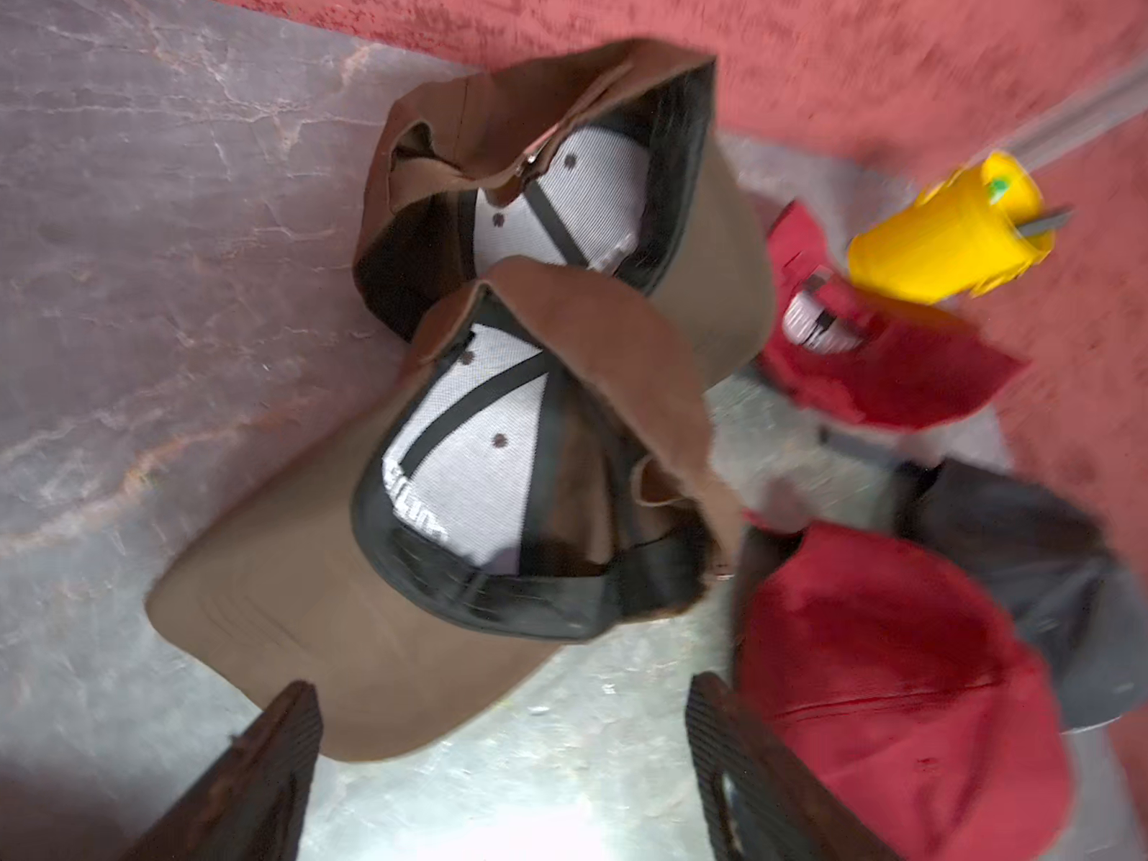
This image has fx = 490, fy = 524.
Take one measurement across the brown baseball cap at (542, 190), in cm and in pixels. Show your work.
True span ≈ 20.2 cm
Edge pixels: (371, 164), (758, 224)
Span in pixels = sqrt((758 - 371)^2 + (224 - 164)^2) = 392 px
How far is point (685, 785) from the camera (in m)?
0.298
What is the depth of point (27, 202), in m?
0.235
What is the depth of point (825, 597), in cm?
31.0
